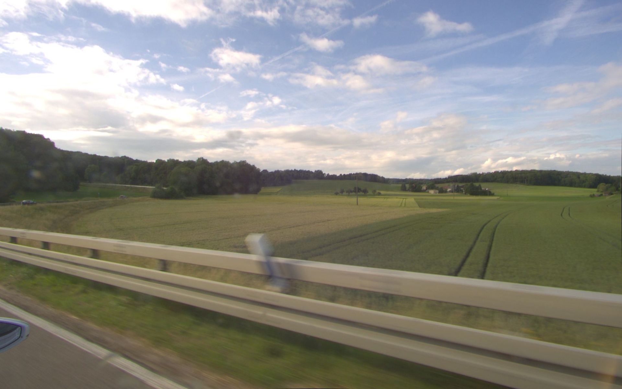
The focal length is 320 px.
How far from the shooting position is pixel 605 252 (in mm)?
35323

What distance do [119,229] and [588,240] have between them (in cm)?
7146

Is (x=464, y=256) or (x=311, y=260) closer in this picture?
(x=311, y=260)

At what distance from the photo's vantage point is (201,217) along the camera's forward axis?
2821 inches

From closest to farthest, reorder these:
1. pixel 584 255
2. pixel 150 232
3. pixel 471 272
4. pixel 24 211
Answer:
pixel 471 272
pixel 584 255
pixel 150 232
pixel 24 211

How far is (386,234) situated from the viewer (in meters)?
46.8

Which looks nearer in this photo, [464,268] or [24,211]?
[464,268]

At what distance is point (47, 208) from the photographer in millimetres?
76858

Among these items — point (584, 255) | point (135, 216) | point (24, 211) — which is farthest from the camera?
point (135, 216)

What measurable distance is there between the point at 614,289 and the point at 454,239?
2252 centimetres

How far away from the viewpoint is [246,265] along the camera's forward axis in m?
28.6

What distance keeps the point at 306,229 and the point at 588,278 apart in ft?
120

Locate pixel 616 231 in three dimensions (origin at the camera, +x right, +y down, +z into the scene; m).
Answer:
(51.76, 5.01, 53.95)

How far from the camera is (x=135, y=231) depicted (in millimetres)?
50686

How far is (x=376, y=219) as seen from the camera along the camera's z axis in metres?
71.6

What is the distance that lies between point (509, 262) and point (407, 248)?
1057 cm

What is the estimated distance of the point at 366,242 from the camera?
1611 inches

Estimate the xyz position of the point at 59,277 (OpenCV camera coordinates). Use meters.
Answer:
(-4.76, 1.41, 6.00)

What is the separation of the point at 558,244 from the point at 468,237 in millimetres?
10504

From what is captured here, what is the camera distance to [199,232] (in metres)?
52.2

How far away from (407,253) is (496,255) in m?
9.50

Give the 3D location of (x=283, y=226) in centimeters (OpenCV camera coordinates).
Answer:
(-512, 463, 5837)

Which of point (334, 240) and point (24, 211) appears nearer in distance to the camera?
point (334, 240)
